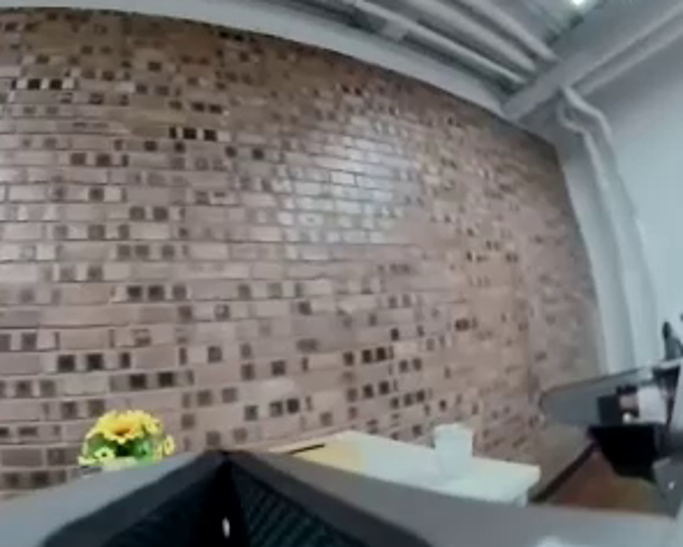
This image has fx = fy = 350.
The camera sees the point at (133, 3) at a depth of 984 millimetres.
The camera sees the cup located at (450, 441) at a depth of 628 millimetres.
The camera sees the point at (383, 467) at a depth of 738 millimetres.
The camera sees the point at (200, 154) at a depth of 994 millimetres.
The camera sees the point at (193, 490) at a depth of 74 millimetres.
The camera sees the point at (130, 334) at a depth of 756 millimetres.
